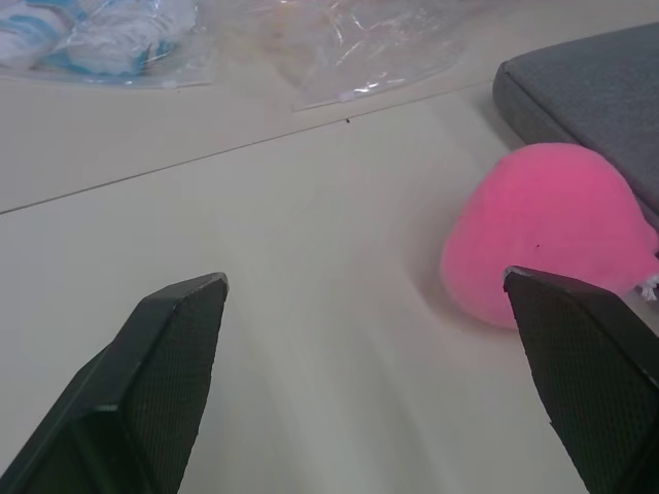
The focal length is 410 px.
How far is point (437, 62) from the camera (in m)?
0.350
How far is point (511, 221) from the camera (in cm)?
17.6
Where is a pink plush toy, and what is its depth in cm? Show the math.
Position in the image: (554, 210)
Endpoints: (443, 252), (640, 213)
Size in the image = sqrt((640 - 443)^2 + (252 - 213)^2) = 201 px
Actual size: about 8.7 cm
Depth = focal length * actual size / size in the image = 410 * 8.7 / 201 = 17.7 cm
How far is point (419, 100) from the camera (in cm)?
32.8
